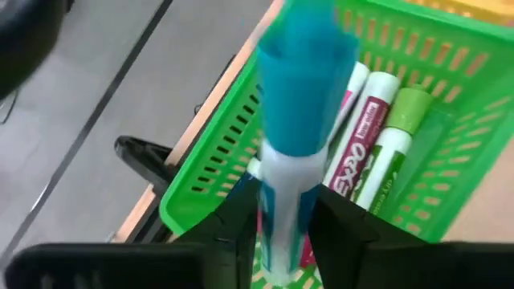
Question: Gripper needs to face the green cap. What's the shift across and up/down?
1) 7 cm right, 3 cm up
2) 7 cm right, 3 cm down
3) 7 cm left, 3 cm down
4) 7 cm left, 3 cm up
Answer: 1

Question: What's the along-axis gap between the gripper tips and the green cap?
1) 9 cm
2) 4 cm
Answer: 2

